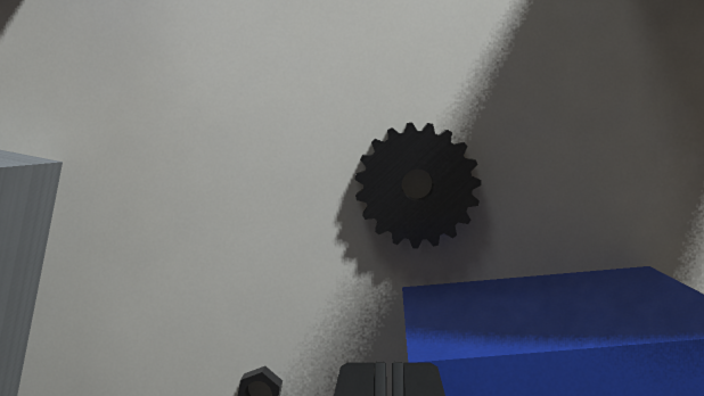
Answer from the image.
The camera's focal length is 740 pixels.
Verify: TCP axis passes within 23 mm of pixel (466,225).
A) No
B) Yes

A

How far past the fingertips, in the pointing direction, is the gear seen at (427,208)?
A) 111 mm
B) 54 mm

B

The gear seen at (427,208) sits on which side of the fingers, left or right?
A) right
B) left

A

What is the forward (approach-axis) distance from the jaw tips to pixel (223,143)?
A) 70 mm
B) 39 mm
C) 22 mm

A

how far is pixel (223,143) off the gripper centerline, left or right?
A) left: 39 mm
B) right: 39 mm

A

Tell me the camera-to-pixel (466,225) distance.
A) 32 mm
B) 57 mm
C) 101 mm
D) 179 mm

D

